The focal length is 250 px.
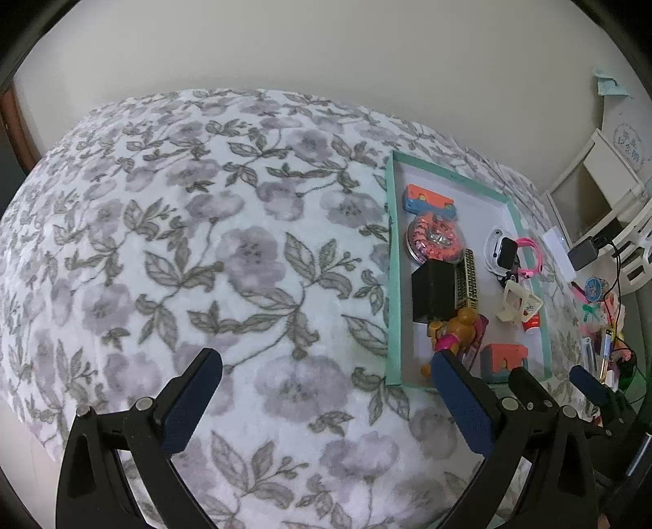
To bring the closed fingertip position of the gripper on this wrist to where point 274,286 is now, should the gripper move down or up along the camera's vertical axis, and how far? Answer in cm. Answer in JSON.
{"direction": "up", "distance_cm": 2.9}

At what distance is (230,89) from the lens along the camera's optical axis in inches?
15.57

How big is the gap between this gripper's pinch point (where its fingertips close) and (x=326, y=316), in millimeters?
91

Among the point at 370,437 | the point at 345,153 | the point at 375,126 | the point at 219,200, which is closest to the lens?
the point at 370,437

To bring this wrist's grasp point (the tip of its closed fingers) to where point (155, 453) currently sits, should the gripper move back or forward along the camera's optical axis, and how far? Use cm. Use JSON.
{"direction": "back", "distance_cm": 8.8}

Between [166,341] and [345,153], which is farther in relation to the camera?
[345,153]

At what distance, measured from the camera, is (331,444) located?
17.3cm

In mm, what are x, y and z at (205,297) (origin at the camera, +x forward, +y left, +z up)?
(209, 109, -16)

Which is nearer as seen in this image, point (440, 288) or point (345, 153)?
point (440, 288)

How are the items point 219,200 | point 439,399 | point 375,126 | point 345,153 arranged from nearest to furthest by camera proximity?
point 439,399 → point 219,200 → point 345,153 → point 375,126

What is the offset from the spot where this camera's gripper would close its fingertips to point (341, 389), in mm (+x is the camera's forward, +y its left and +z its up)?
(65, -14, -57)

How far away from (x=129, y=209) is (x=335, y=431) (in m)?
0.33

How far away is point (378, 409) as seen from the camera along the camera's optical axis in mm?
191

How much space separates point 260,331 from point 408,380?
139 millimetres

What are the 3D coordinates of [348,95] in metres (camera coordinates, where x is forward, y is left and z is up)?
(0.414, -0.049, 0.380)

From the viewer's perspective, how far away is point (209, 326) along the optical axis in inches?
7.83

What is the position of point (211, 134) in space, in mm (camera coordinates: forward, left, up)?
(313, 177, 227)

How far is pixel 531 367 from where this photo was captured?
0.749 feet

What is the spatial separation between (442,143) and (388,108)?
13.2 centimetres

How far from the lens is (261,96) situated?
15.09 inches

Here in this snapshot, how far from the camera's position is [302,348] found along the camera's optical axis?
206 millimetres

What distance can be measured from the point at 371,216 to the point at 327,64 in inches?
14.39

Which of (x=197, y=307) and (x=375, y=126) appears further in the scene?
(x=375, y=126)

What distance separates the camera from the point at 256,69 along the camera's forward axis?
0.37m

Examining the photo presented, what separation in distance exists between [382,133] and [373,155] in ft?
0.28

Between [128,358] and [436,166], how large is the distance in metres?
0.44

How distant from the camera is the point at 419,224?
0.25m
